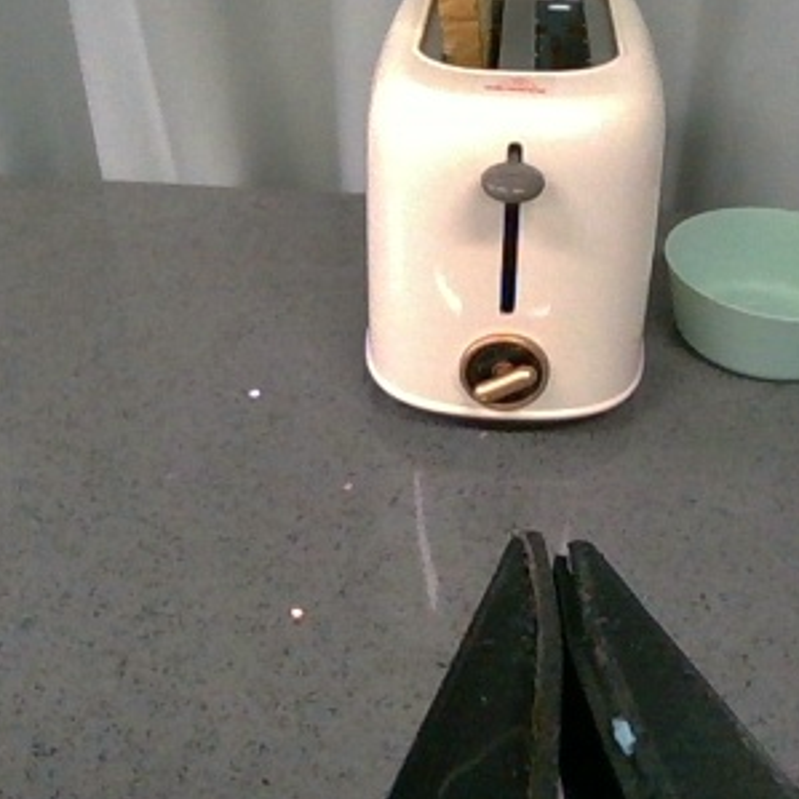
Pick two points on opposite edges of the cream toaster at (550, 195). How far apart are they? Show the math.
Physical size ≈ 12.1 cm
Opposite edges: (371, 187), (656, 201)
Apparent size = sqrt((656 - 371)^2 + (201 - 187)^2) = 285 px
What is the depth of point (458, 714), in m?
0.073
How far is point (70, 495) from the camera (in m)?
0.471
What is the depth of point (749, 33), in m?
0.657
